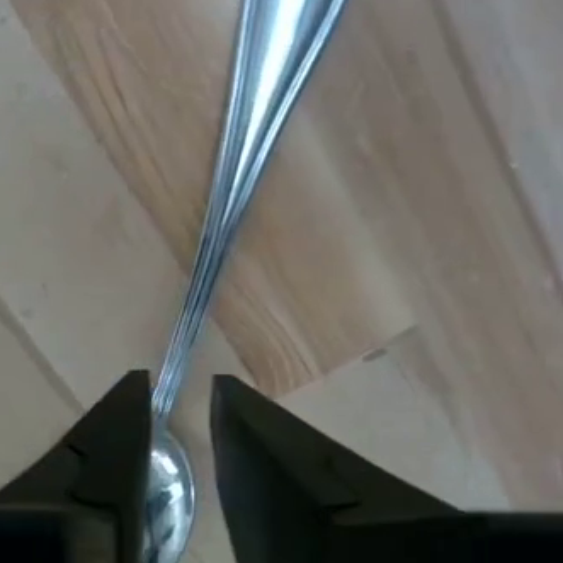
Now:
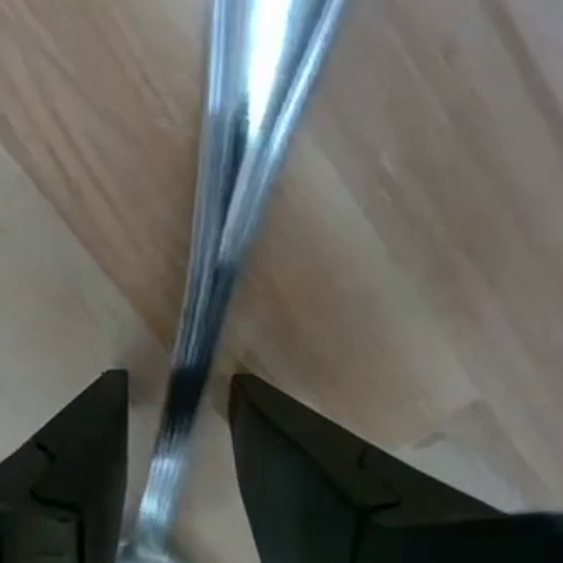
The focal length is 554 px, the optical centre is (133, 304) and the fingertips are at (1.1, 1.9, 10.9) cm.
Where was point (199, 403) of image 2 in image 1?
[199, 323]
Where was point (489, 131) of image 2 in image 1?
[435, 119]
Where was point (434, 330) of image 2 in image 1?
[384, 268]
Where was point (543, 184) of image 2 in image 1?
[472, 162]
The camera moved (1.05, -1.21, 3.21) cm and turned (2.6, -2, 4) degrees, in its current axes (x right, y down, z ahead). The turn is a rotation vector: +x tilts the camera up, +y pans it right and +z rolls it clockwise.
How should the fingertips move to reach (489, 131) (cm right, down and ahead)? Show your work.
In image 1: (435, 119)
Lens distortion: small
Without the rotation = (435, 119) rotated by (-2.6, 2, -4) degrees = (443, 122)
Disparity in x = 443 - 489 = -46 px
Pixels from centre = 443 - 133 = 310 px
Depth = (focal length * move right - pixels from centre * move ahead) / disparity = (554 * 1.05 - 310 * 3.21) / (-46) = (581.7 - 995.1) / (-46) = -413.4 / (-46) = 9.0 cm
Right of the camera = (x - centre x) * depth / focal length = (489 - 133) * 9.0 / 554 = 5.8 cm
Down from the camera = (y - centre y) * depth / focal length = (131 - 304) * 9.0 / 554 = -2.8 cm
Offset = (right, down, depth) - fingertips = (5.8, -2.8, 9.0) - (1.1, 1.9, 10.9) = (4.7, -4.7, -1.9) cm
Is that point where the fingertips would close? no
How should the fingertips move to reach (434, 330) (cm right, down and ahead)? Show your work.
In image 1: (384, 268)
Lens distortion: small
Without the rotation = (384, 268) rotated by (-2.6, 2, -4) degrees = (405, 274)
Disparity in y = 274 - 330 = -56 px
Pixels from centre = 274 - 304 = -30 px
Depth = (focal length * move down - pixels from centre * move ahead) / disparity = (554 * (-1.21) - (-30) * 3.21) / (-56) = (-670.34 - (-96.3)) / (-56) = -574.04 / (-56) = 10.3 cm
Right of the camera = (x - centre x) * depth / focal length = (434 - 133) * 10.3 / 554 = 5.6 cm
Down from the camera = (y - centre y) * depth / focal length = (330 - 304) * 10.3 / 554 = 0.5 cm
Offset = (right, down, depth) - fingertips = (5.6, 0.5, 10.3) - (1.1, 1.9, 10.9) = (4.5, -1.4, -0.6) cm
Is that point where the fingertips would close? maybe
